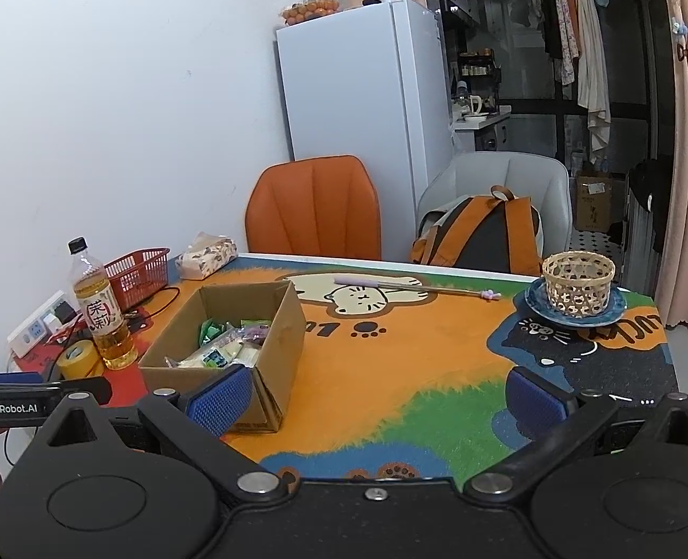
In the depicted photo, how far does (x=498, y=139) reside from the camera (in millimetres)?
2397

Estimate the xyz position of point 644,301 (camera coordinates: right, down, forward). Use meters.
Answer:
(0.488, 0.038, 0.518)

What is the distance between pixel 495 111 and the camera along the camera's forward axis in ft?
8.868

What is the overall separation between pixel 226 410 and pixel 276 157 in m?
1.447

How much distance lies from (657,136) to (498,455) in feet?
10.406

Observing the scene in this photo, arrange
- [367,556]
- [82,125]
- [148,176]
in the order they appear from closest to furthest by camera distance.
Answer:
[367,556] < [82,125] < [148,176]

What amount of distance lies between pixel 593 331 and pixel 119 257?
1.076m

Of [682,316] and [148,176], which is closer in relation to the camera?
[148,176]

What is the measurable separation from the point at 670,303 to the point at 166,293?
1914 mm

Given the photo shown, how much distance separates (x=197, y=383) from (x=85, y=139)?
80.2 centimetres

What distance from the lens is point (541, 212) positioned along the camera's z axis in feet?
2.954

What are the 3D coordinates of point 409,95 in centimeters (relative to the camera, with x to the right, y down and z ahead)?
(20.6, -60.3, 119.6)

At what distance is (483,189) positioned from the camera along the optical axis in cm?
104.8

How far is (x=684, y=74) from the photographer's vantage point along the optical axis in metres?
0.939

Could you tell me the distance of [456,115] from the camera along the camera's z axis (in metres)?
2.059

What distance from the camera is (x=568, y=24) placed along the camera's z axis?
177.1 cm

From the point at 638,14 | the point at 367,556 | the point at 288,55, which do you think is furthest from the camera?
the point at 638,14

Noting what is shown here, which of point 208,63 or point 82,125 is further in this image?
point 208,63

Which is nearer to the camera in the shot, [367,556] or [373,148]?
[367,556]

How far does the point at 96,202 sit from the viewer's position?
2.874ft

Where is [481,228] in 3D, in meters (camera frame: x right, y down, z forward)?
(0.341, -0.128, 0.945)

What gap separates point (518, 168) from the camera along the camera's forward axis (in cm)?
99.0

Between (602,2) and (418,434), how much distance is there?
281.1 centimetres
